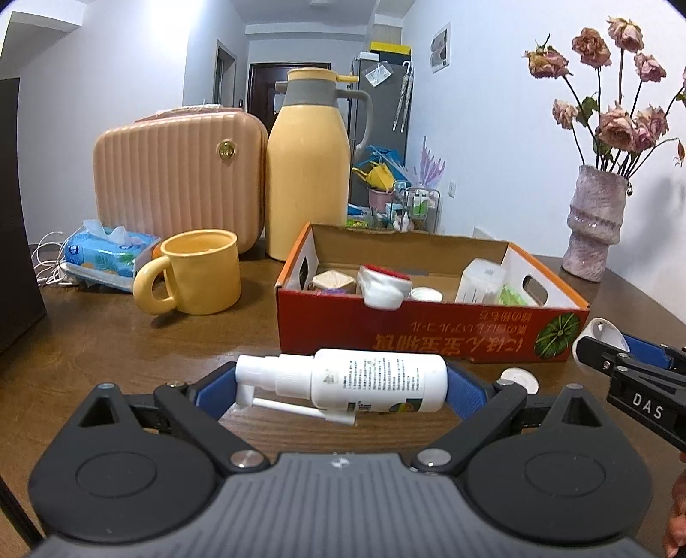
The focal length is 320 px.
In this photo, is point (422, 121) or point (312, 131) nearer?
point (312, 131)

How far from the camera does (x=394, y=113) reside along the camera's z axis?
2.70 m

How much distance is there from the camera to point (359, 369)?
0.440 feet

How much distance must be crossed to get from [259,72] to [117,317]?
15.676ft

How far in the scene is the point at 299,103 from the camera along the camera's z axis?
1.406 ft

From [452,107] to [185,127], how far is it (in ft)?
6.19

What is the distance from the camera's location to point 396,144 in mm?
2820

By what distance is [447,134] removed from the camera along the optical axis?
1866 mm

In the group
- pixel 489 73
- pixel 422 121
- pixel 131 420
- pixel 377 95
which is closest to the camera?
pixel 131 420

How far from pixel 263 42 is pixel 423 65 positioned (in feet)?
9.25

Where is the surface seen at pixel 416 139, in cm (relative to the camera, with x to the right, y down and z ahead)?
(64.0, -125.8, 250.1)

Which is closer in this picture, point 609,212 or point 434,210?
point 609,212

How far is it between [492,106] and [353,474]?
170.8 cm

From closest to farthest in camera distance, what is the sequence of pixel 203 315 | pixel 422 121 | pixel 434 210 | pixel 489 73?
pixel 203 315, pixel 489 73, pixel 434 210, pixel 422 121

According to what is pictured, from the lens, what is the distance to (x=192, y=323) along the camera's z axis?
1.097 ft

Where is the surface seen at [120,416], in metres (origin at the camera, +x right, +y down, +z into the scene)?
(-0.061, 0.036, 0.068)

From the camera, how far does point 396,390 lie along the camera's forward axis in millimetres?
129

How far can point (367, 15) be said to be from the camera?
294.9 cm

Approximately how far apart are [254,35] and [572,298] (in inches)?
197.17

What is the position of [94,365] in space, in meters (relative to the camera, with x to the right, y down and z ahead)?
(-0.249, 0.080, 0.245)

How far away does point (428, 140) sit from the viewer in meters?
2.22

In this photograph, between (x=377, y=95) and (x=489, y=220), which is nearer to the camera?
(x=489, y=220)

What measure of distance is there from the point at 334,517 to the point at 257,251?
1.759 feet
